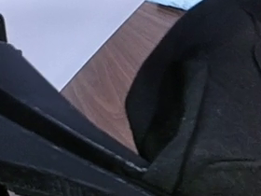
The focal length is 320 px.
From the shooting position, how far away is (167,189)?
0.316ft

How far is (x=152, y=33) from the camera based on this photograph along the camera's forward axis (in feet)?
1.51

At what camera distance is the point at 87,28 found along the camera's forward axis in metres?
0.55

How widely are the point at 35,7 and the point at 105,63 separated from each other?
15.2 centimetres

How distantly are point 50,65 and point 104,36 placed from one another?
4.30 inches

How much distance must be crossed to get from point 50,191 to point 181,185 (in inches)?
1.60

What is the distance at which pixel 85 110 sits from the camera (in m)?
0.47

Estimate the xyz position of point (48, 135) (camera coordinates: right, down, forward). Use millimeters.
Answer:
(-26, 12, 97)

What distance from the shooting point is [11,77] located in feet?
0.32

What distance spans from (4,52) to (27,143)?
1.50 inches

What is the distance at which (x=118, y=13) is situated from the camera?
1.832ft

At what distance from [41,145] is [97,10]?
1.598 feet

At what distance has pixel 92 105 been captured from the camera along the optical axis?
462mm

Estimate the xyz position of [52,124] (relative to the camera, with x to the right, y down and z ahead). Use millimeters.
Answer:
(-24, 8, 95)

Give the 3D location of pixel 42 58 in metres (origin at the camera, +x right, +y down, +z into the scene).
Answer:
(-0.156, -0.069, 0.542)

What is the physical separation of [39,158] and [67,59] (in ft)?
1.61

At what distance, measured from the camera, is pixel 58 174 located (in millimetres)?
81

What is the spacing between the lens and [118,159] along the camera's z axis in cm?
9.5
